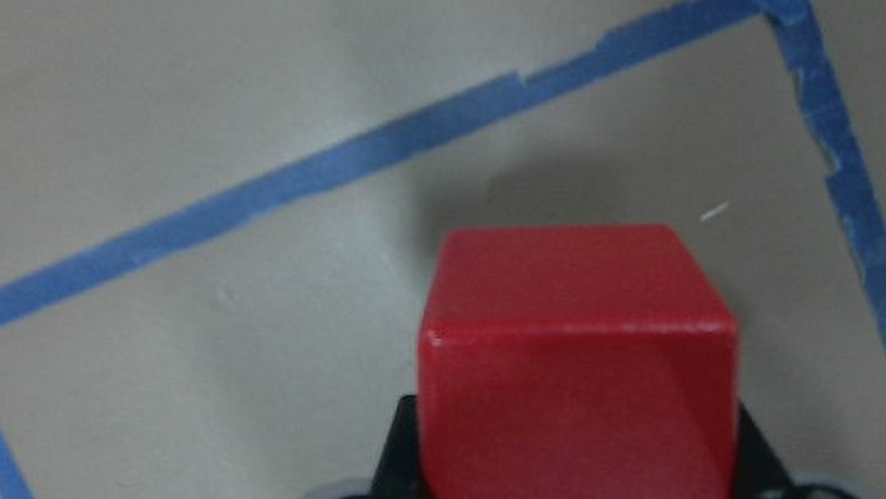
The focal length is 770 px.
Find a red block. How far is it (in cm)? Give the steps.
Location: (576, 403)
Endpoints: (419, 389), (734, 389)
Span in pixels = 734 - 419 = 315 px
True span ≈ 4.9 cm
Distance = focal length * true span / span in pixels = 770 * 4.9 / 315 = 12.0 cm
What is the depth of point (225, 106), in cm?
19.5
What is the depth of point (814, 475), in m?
0.20
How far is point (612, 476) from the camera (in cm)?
12.2
